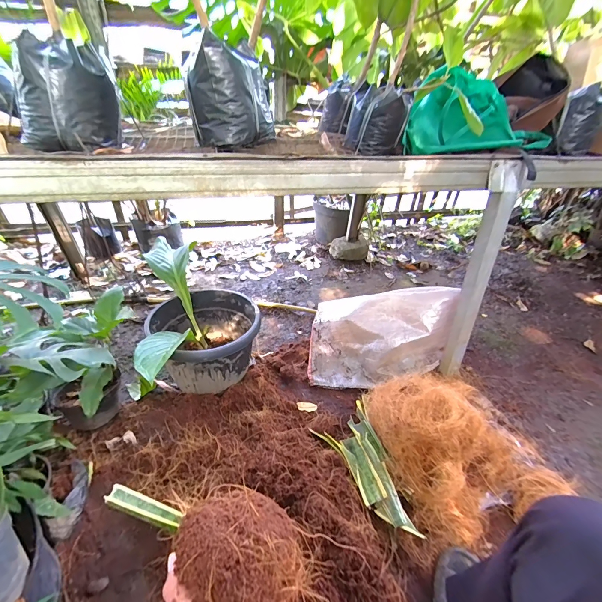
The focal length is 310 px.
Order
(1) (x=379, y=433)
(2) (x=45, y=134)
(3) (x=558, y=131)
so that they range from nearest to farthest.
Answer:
(2) (x=45, y=134)
(1) (x=379, y=433)
(3) (x=558, y=131)

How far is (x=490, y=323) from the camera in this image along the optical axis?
54.98 inches

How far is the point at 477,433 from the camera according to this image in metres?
0.758

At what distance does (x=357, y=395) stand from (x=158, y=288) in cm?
106.1

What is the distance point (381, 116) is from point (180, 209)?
55.15 inches

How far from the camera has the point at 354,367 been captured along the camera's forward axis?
3.572ft

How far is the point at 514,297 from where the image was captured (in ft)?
5.225

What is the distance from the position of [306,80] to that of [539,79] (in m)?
1.106

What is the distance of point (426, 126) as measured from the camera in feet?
2.805

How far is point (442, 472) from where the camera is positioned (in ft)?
2.297

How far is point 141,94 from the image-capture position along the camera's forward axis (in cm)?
143.5

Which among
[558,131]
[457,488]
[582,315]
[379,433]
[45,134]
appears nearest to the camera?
[45,134]

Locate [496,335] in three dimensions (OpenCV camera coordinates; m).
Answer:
(0.834, 0.149, 1.334)

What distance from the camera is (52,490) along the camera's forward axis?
69.8cm

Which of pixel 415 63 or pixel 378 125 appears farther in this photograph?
pixel 415 63

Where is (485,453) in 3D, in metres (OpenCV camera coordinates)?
(0.451, 0.372, 0.762)

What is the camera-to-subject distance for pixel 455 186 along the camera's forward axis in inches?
31.09

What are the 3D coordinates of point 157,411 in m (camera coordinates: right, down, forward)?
(-0.423, 0.327, 0.922)

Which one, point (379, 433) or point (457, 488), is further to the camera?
point (379, 433)

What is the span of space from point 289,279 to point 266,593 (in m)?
1.450

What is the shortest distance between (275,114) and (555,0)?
1228mm

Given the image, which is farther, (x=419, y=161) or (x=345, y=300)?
(x=345, y=300)

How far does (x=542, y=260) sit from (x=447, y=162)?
1.754m
